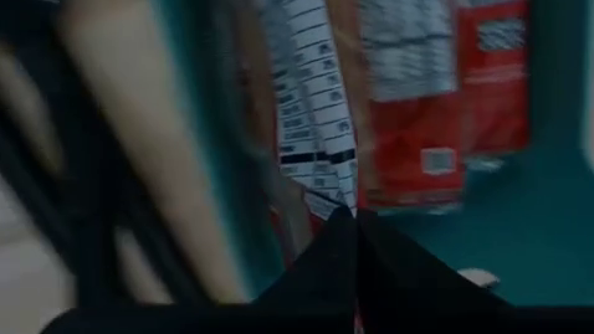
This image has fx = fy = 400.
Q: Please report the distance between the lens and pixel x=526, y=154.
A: Around 23.5 centimeters.
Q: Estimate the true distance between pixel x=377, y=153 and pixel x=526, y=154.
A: Around 10.3 centimeters.
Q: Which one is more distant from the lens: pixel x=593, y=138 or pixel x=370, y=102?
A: Pixel x=593, y=138.
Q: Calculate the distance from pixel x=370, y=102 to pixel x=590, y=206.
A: Around 12.6 centimeters.
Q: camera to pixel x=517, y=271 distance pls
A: Around 19.7 centimeters.
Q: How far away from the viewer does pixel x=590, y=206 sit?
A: Around 19.6 centimeters.
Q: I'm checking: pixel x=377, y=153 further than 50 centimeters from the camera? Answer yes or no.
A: No.
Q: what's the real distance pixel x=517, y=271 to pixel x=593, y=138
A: Around 15.2 centimeters.
